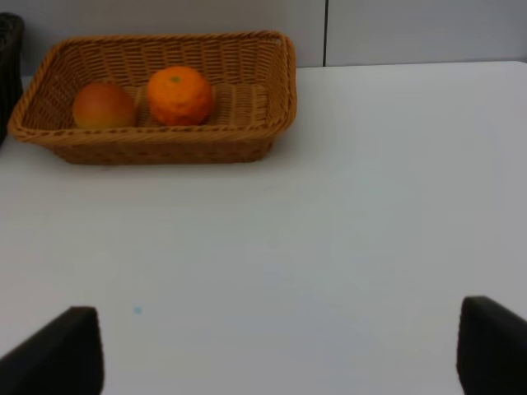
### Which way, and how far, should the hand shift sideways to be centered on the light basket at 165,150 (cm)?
left 9.7 cm

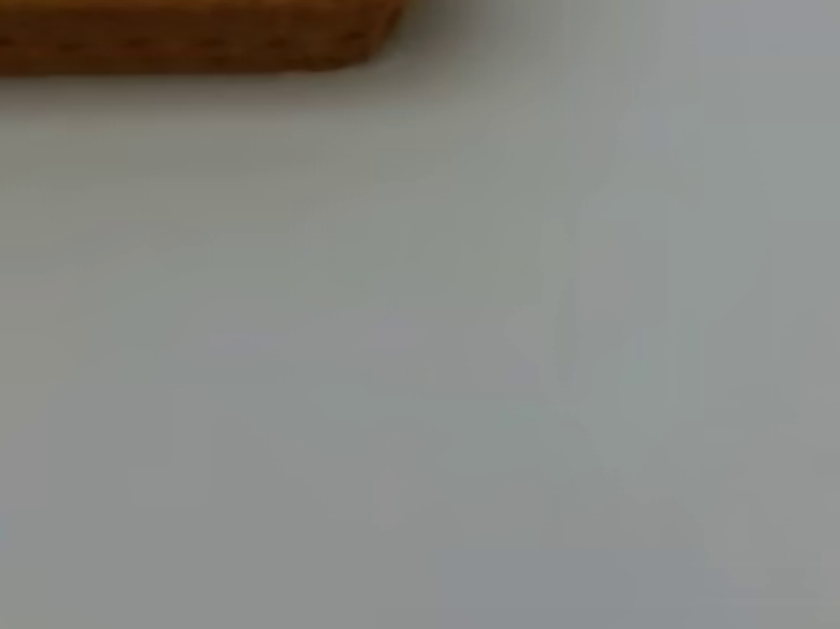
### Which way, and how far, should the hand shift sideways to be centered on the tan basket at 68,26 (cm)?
left 9.6 cm

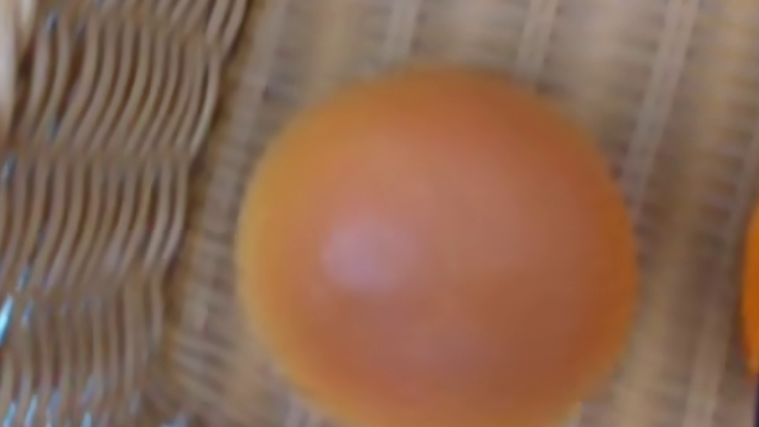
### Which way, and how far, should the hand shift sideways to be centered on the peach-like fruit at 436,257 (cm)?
right 1.7 cm

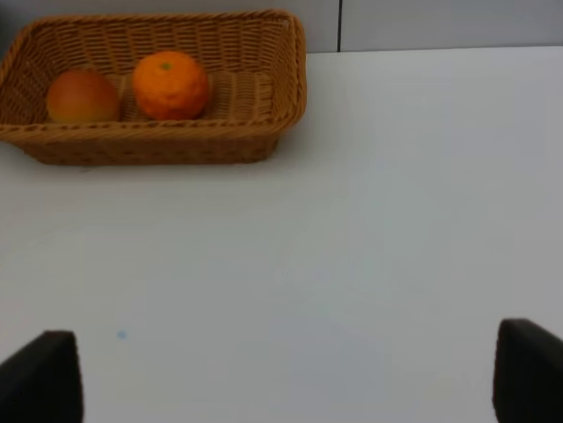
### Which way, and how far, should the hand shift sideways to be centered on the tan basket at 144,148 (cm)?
left 10.5 cm

